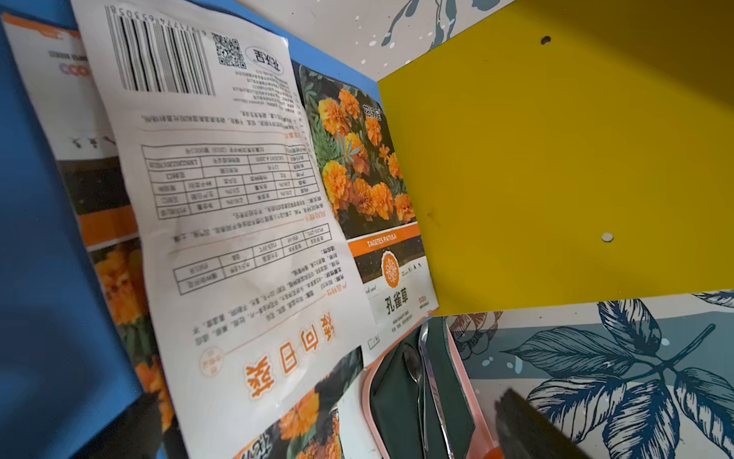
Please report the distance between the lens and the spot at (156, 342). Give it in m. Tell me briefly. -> 0.107m or so.
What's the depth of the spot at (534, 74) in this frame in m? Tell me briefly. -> Roughly 0.246m.
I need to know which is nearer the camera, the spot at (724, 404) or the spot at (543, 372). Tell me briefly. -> The spot at (724, 404), by the look of it.
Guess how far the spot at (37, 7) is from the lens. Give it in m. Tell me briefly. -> Close to 0.096m.
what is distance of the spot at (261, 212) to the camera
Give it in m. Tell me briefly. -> Depth: 0.153m.
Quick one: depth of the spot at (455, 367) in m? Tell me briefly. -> Approximately 0.643m.
